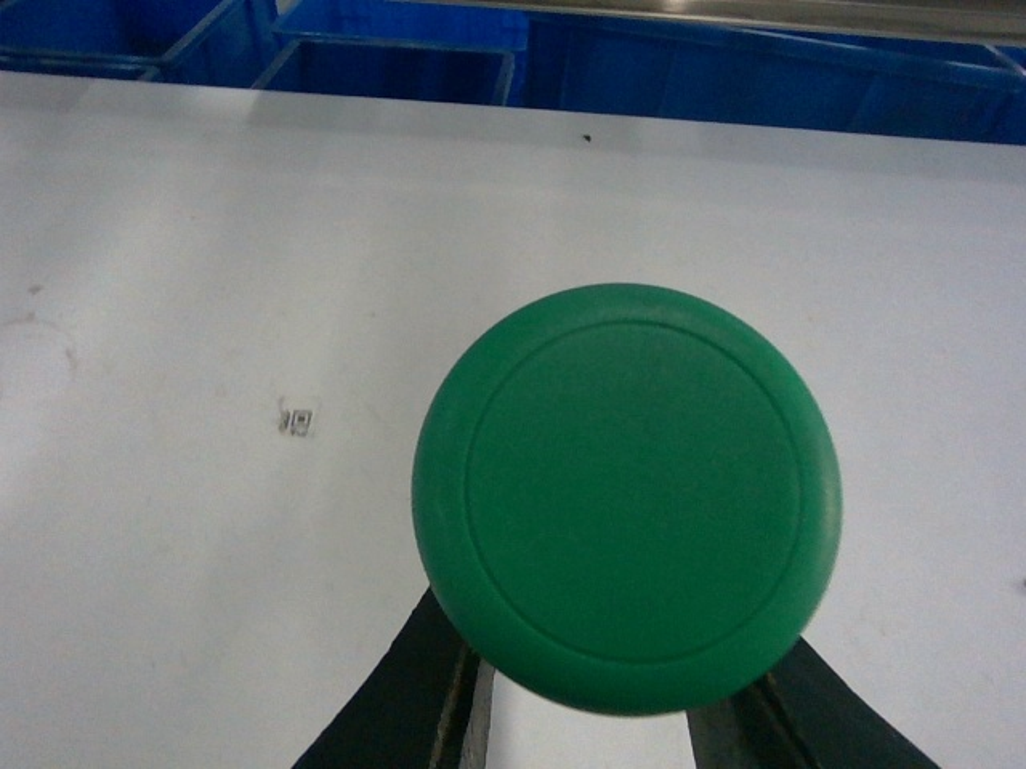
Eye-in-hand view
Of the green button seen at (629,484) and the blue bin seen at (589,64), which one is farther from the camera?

The blue bin.

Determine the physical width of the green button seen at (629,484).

Looks like 1.6in.

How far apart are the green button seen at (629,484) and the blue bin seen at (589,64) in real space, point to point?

They're about 25.5in apart.

